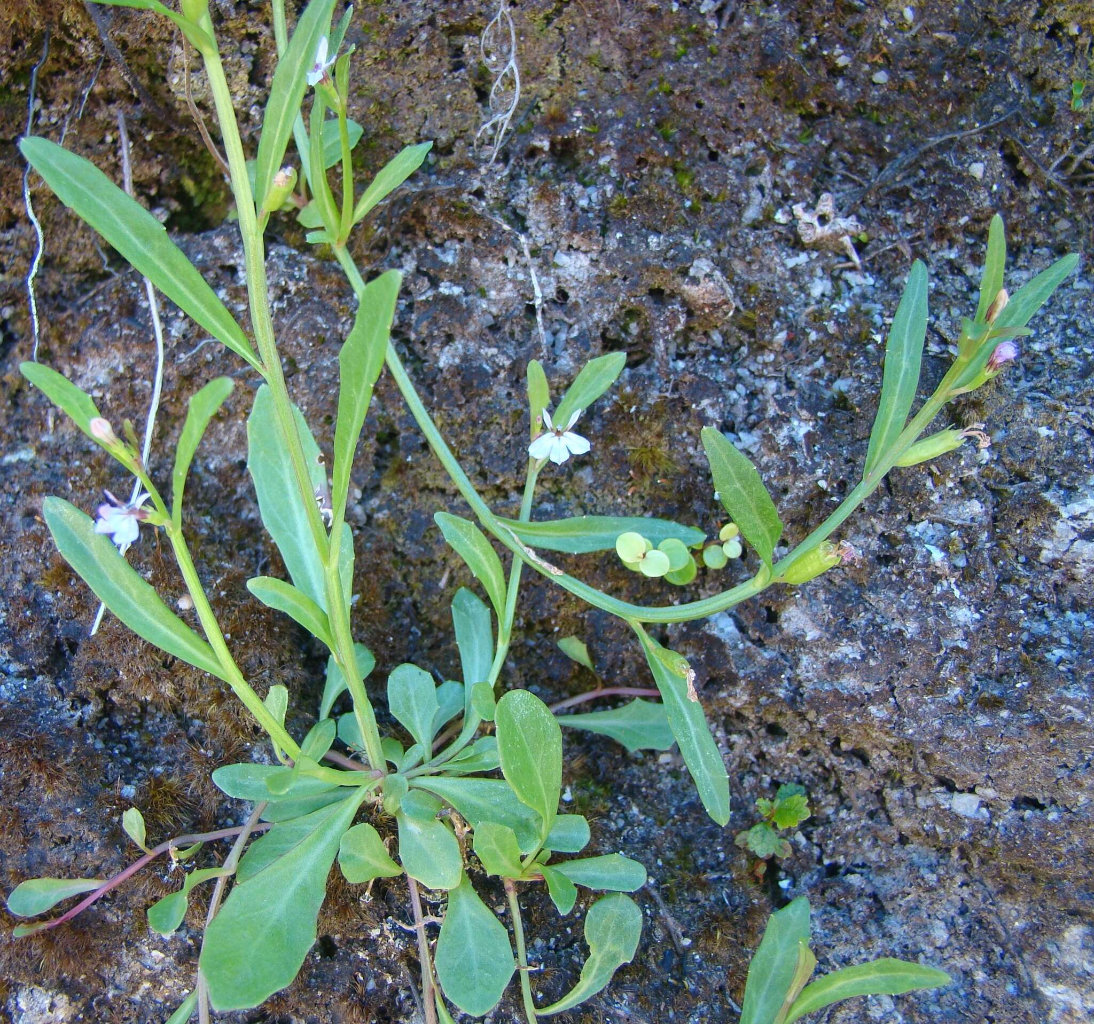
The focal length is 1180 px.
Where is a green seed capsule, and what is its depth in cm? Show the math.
Position in the image: (818, 562)
Edges: (781, 578), (852, 548)
Span in pixels = √((852 - 781)² + (578 - 548)²) = 77 px
Physical span ≈ 1.1 cm
Depth = focal length · physical span / span in pixels = 1180 · 1.1 / 77 = 16.9 cm
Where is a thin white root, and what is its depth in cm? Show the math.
Position in the image: (156, 333)
Edges: (95, 631), (122, 115)
Span in pixels = √((122 - 95)² + (631 - 115)²) = 517 px
Physical span ≈ 8.9 cm
Depth = focal length · physical span / span in pixels = 1180 · 8.9 / 517 = 20.3 cm
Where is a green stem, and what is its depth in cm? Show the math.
Position in the image: (282, 398)
Edges: (211, 54), (381, 770)
Span in pixels = √((381 - 211)² + (770 - 54)²) = 736 px
Physical span ≈ 9.6 cm
Depth = focal length · physical span / span in pixels = 1180 · 9.6 / 736 = 15.4 cm
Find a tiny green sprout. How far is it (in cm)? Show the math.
Position in the image: (775, 823)
Edges: (756, 871), (801, 786)
Span in pixels = √((801 - 756)² + (871 - 786)²) = 96 px
Physical span ≈ 1.6 cm
Depth = focal length · physical span / span in pixels = 1180 · 1.6 / 96 = 19.7 cm
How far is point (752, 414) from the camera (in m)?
0.204
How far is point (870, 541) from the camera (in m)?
0.198
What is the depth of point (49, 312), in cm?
21.0
